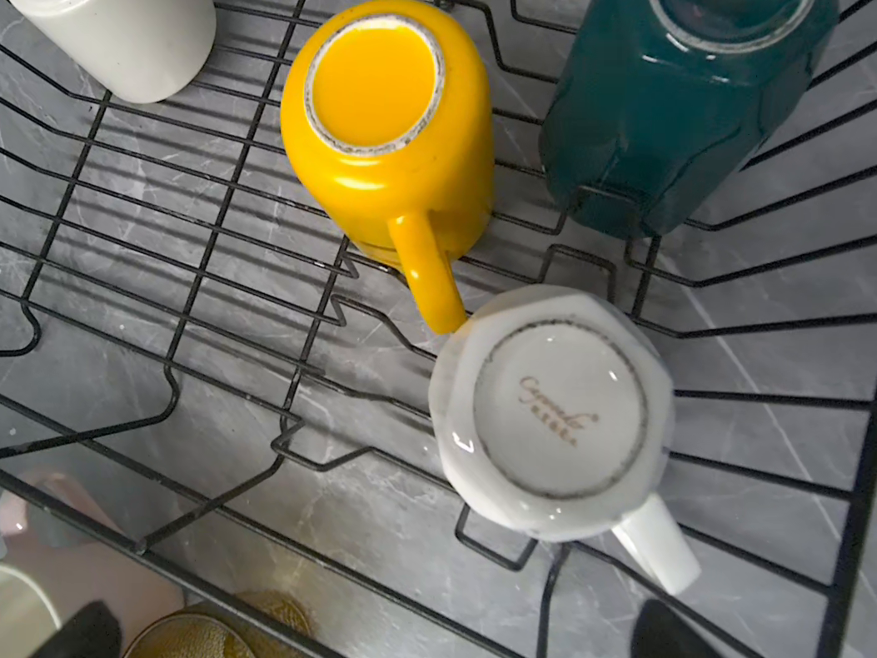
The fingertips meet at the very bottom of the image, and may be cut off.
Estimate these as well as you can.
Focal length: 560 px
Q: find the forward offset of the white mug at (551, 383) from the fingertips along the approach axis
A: 6.9 centimeters in the pointing direction.
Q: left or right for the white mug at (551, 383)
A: Looks like right.
